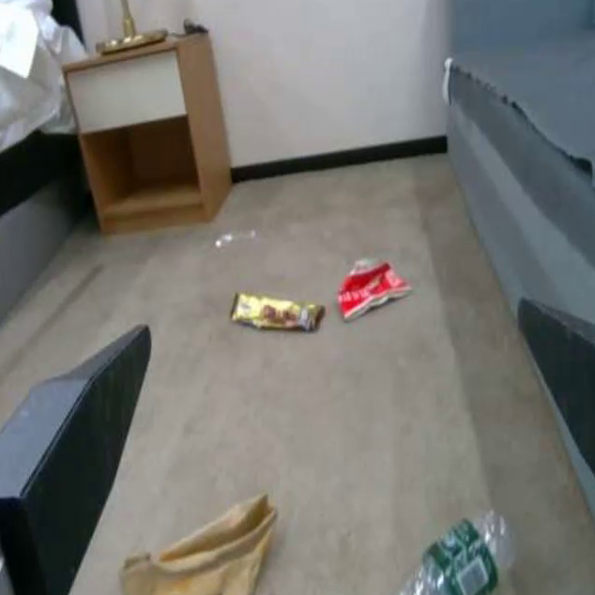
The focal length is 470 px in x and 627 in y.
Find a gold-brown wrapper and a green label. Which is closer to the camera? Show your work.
Gold-brown wrapper: at (253, 310), depth: about 102.0 cm
Green label: at (460, 552), depth: about 47.1 cm
Depths: 47.1 < 102.0
Closer to the camera: green label
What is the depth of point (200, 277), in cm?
123.1
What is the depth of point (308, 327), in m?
0.957
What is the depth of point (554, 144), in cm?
58.4
